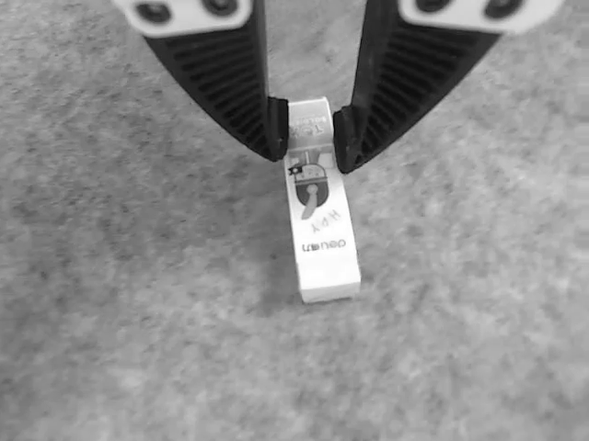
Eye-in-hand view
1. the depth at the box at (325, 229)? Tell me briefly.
I'd estimate 11.0cm.
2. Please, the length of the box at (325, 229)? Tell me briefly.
Around 6.0cm long.
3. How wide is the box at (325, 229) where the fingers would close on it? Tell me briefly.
Somewhere near 1.6cm.
